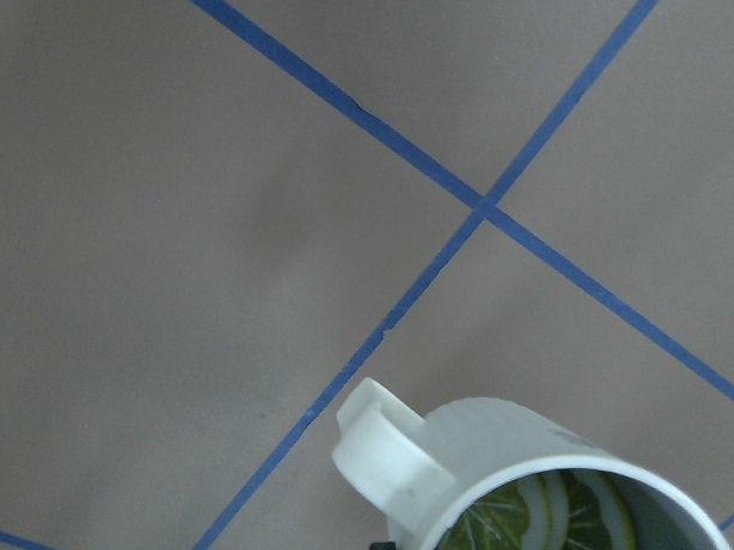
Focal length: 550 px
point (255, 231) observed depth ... 32.7 centimetres
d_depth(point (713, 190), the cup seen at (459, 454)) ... 20.1 centimetres
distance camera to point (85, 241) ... 31.6 centimetres
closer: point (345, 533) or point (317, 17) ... point (317, 17)
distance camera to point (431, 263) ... 34.9 centimetres
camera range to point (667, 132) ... 33.2 centimetres
